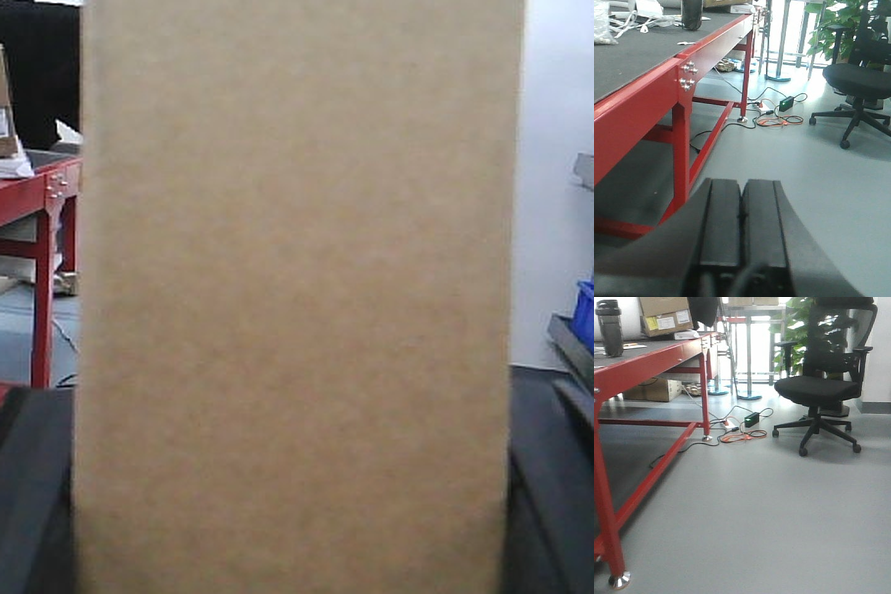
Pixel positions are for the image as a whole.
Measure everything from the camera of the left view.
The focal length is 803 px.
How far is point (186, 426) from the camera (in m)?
0.082
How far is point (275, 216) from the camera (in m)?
0.081
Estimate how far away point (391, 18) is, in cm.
8.0
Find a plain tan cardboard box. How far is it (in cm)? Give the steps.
Pixel: (303, 246)
Endpoints: (82, 241), (512, 246)
Size in the image = sqrt((512 - 82)^2 + (246 - 241)^2) = 430 px
Physical size: about 4.3 cm
Distance = focal length * physical size / size in the image = 803 * 4.3 / 430 = 8.0 cm
